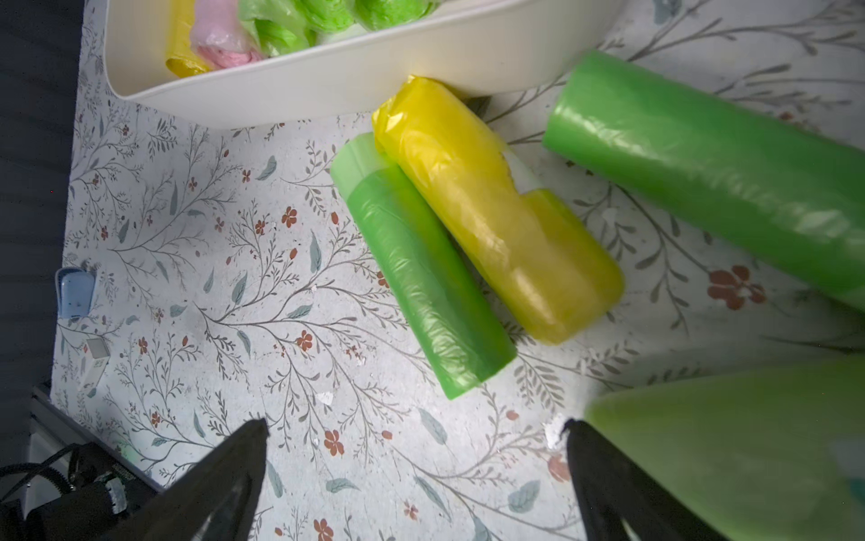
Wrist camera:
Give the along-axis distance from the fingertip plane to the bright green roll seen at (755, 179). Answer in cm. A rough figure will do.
5 cm
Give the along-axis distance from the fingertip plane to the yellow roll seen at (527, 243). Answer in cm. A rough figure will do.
6 cm
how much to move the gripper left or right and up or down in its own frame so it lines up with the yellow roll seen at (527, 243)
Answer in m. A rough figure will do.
right: 0.05 m, then up: 0.04 m
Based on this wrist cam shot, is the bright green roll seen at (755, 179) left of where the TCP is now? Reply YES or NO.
NO
